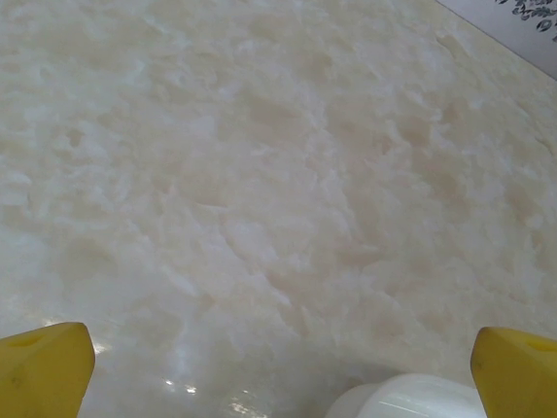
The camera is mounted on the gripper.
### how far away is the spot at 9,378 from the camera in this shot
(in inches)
2.7 in

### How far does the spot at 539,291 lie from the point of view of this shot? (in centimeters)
35.4 cm

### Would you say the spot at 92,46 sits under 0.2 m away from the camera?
No

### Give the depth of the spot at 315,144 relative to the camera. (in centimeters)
32.9 cm

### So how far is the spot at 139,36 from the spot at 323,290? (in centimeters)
25.2 cm

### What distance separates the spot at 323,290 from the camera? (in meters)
0.287 m

